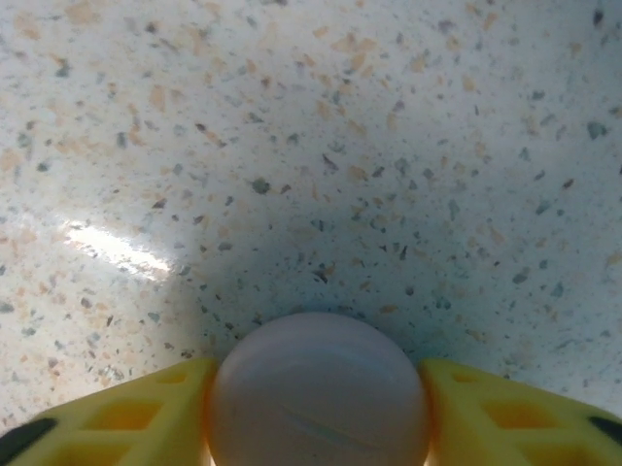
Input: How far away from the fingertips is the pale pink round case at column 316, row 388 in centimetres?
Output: about 1.8cm
